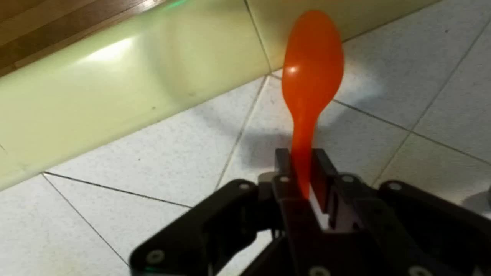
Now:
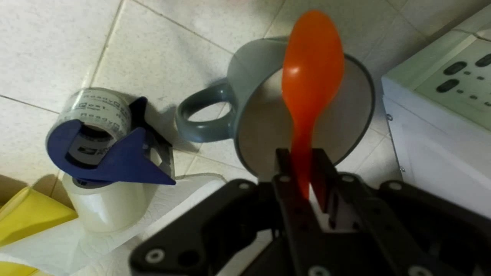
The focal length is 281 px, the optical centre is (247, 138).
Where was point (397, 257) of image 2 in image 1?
on the gripper
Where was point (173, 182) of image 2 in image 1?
out of view
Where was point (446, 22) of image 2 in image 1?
out of view
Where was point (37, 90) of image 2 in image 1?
hidden
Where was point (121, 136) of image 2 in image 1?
out of view
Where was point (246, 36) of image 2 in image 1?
out of view
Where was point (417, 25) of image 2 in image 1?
out of view
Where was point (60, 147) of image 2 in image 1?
out of view
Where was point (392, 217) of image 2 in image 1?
on the gripper
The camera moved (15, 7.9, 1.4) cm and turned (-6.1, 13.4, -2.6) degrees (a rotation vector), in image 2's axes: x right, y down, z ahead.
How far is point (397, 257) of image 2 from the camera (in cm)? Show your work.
Match in image 1: it moves with the camera, so can't triangulate
Depth by eye ≈ 7.3 cm
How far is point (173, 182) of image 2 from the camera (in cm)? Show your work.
Match in image 1: out of view, so can't triangulate
Depth by eye ≈ 22.8 cm
